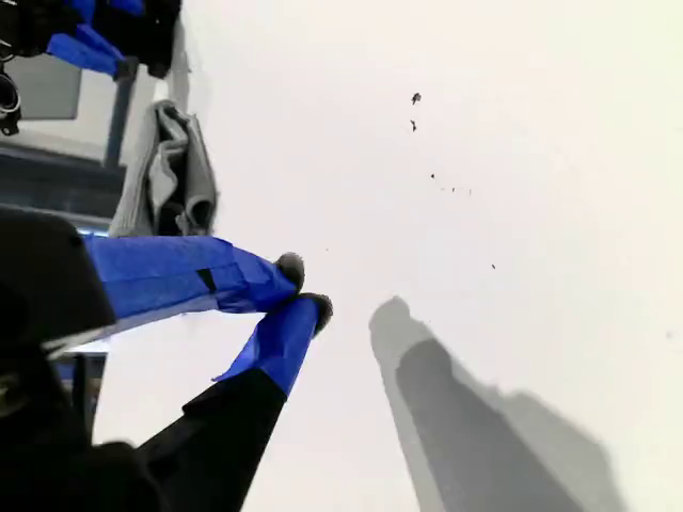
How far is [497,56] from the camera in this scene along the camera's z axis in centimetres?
12.3

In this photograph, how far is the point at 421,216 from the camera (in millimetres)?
139

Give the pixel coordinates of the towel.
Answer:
[172, 176]

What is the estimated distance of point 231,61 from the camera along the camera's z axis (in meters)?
0.298

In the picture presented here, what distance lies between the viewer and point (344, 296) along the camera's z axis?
0.542 feet

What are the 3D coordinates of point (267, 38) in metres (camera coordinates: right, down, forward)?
(-0.041, -0.114, 0.254)

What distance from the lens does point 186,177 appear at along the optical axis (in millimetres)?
331

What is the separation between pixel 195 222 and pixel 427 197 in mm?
211

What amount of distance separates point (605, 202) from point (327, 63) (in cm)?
13.4

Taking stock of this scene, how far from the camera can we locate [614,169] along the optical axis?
0.095 m

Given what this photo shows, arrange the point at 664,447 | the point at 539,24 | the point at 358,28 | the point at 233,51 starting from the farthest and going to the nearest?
the point at 233,51
the point at 358,28
the point at 539,24
the point at 664,447

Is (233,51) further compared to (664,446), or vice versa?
(233,51)

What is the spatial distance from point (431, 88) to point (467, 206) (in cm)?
4.1

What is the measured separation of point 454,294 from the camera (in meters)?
0.125

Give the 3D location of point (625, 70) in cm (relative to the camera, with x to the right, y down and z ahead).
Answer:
(5.5, -3.6, 9.5)

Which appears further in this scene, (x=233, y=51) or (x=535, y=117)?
(x=233, y=51)

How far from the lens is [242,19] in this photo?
29.0 cm

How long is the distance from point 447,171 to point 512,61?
31 mm
